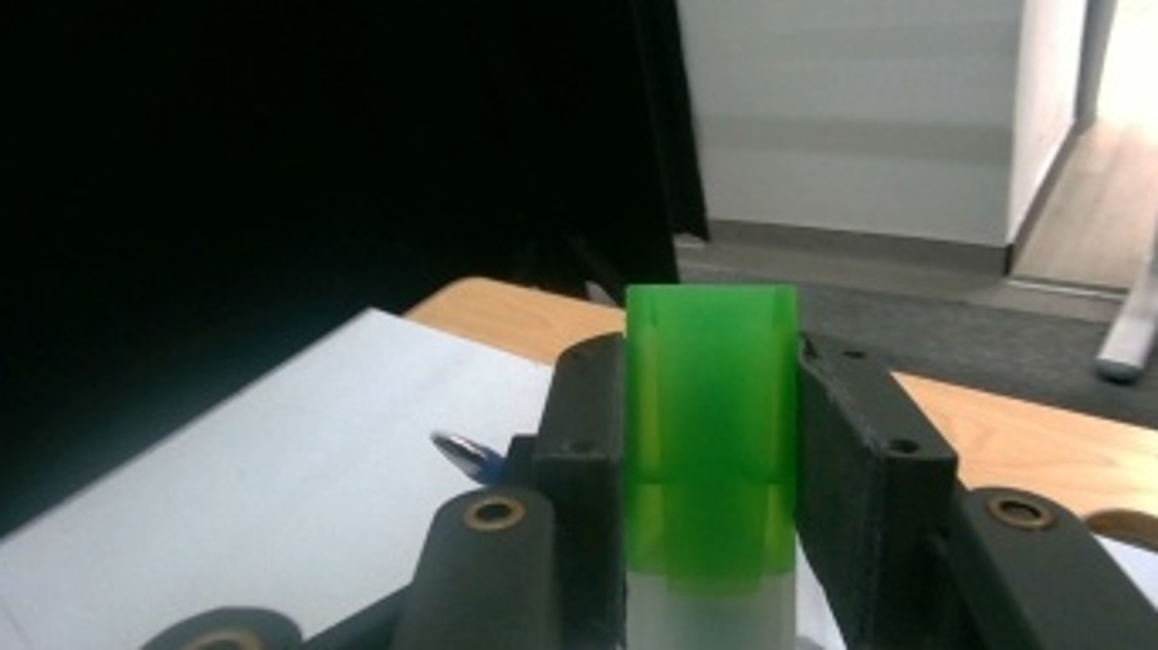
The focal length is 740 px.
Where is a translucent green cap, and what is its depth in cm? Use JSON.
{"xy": [709, 330], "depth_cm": 9.4}
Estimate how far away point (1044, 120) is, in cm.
168.8
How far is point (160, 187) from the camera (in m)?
1.055
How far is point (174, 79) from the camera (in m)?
1.045
